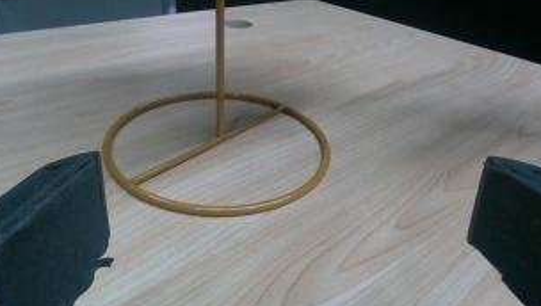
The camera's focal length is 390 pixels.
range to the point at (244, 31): 53.5cm
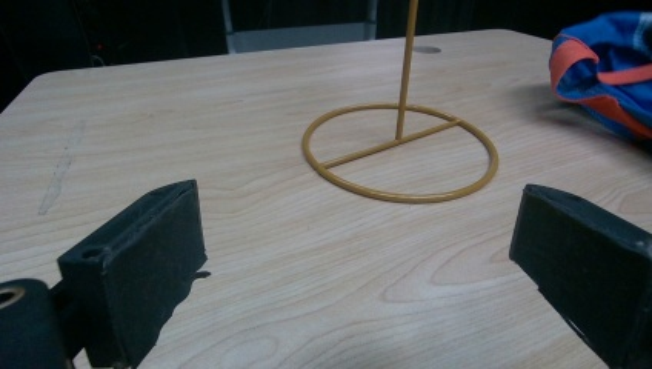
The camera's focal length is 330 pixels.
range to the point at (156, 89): 39.4cm
